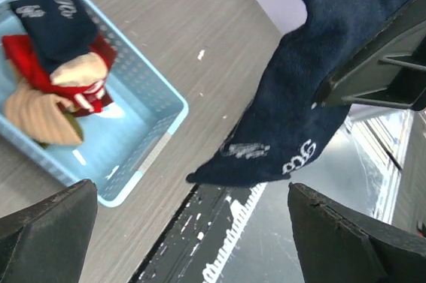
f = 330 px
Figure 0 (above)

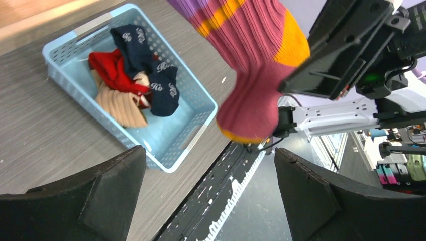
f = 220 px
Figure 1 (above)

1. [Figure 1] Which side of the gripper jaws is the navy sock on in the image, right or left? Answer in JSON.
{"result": "left"}
